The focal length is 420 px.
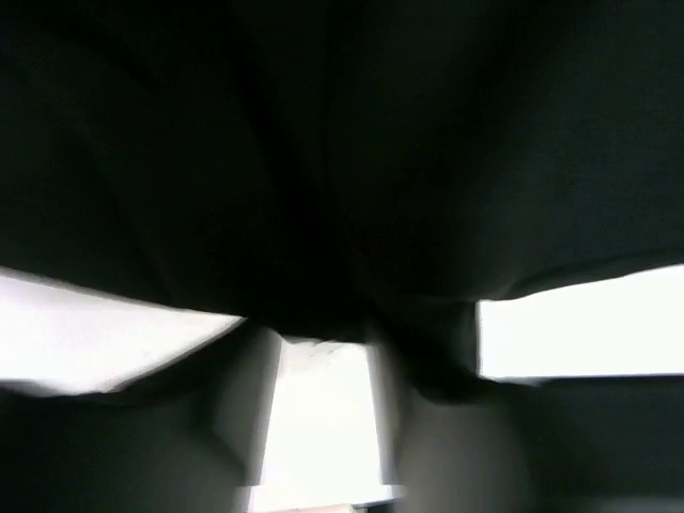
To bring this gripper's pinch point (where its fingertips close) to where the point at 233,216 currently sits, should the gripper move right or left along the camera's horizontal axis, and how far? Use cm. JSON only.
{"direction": "left", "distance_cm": 2.7}

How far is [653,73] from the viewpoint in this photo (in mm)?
101

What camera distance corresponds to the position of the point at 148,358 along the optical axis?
17.7 cm

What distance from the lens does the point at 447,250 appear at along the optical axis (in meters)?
0.135

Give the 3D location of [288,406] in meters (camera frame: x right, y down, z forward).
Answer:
(-0.023, 0.073, 0.211)

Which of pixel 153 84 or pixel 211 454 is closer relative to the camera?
pixel 211 454

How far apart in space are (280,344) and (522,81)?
130 millimetres

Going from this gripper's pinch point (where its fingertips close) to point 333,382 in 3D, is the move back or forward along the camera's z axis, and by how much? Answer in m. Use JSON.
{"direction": "forward", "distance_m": 0.043}

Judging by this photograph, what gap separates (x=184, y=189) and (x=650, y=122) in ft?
0.431

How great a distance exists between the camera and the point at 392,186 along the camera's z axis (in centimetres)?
12.5

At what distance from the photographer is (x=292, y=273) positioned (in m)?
0.144

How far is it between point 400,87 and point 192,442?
0.093 metres

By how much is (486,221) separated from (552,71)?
0.045 metres

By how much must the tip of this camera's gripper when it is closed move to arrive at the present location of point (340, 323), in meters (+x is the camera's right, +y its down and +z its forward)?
(0.007, 0.006, 0.008)

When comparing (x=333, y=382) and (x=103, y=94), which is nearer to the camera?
(x=103, y=94)

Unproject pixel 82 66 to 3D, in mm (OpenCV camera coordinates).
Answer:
(-63, -49, 103)

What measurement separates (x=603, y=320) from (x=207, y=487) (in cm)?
17.2

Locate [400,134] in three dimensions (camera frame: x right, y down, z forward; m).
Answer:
(0.018, -0.036, 0.115)

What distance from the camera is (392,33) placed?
0.317 ft

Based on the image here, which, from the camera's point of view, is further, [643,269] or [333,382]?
[333,382]

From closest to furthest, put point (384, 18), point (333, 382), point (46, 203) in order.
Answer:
point (384, 18) → point (46, 203) → point (333, 382)

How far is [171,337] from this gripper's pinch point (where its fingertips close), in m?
0.064

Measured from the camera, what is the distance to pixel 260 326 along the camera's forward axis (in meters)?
0.117

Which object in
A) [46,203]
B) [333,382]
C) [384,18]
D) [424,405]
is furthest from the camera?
[333,382]

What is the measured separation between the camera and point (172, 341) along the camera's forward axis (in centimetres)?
16.8

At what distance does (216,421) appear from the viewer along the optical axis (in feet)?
0.246

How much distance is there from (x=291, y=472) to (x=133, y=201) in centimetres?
21.5
